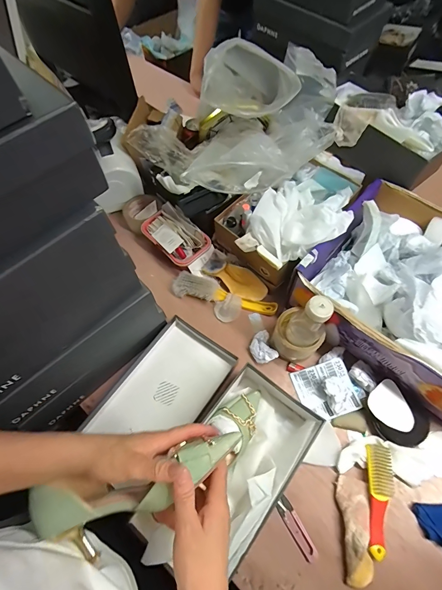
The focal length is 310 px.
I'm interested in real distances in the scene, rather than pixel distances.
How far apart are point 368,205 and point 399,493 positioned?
52.4 centimetres

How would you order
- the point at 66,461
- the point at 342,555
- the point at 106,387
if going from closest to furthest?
1. the point at 66,461
2. the point at 342,555
3. the point at 106,387

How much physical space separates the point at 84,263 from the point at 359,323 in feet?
1.391

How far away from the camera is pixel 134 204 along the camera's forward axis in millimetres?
787

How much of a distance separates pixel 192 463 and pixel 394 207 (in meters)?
0.620

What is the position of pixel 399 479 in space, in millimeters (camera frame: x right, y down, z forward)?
(300, 310, 515)

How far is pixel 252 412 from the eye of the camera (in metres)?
0.539

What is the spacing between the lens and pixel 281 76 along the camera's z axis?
2.135 feet

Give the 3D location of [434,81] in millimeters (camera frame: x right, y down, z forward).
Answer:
(1414, -1417, 2033)

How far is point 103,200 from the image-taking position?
2.484 ft

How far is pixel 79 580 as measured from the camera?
0.949 ft

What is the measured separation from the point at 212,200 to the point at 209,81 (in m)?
0.212

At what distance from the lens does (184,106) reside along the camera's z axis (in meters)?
1.122

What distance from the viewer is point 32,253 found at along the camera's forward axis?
300 mm

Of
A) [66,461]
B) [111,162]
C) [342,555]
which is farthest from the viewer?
[111,162]

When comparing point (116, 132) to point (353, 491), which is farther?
point (116, 132)

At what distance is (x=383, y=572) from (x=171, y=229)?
71.8 centimetres

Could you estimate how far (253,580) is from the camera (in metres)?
0.466

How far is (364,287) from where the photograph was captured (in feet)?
2.004

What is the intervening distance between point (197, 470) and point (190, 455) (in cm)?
1.6

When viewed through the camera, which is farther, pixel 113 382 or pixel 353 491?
pixel 113 382

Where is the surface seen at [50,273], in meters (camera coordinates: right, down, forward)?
(-0.191, -0.023, 0.341)

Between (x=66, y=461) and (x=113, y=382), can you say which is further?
(x=113, y=382)
